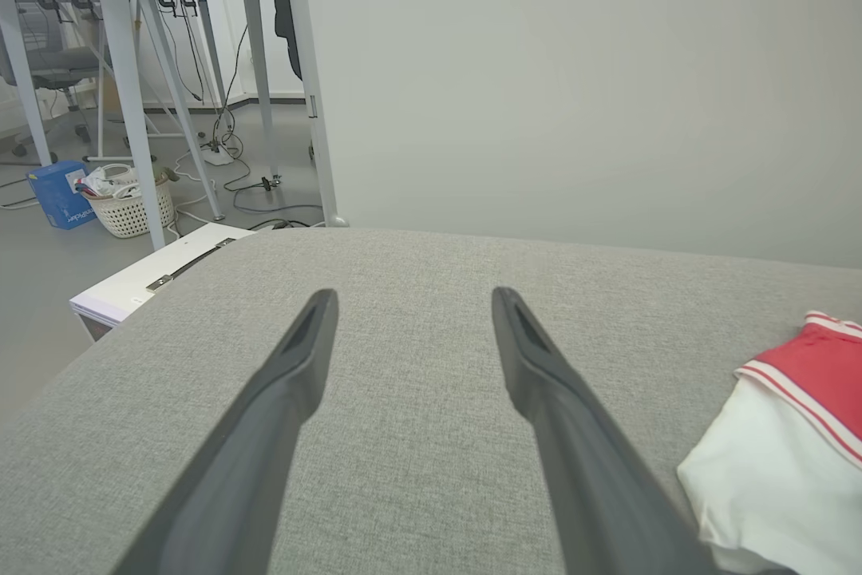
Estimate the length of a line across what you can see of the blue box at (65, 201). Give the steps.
True size ≈ 21.1 cm
Endpoints: (53, 164), (73, 227)
Size in the image = √((73 - 53)² + (227 - 164)²) = 66 px
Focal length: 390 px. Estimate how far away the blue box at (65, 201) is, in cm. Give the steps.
Distance from the camera = focal length × true size / size in the image = 390 × 21.1 / 66 = 124.7 cm
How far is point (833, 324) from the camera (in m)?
0.25
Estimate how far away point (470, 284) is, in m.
0.33
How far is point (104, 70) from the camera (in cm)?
186.3
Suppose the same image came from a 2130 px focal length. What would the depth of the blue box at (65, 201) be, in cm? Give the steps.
Distance from the camera = focal length × true size / size in the image = 2130 × 21.1 / 66 = 681.0 cm
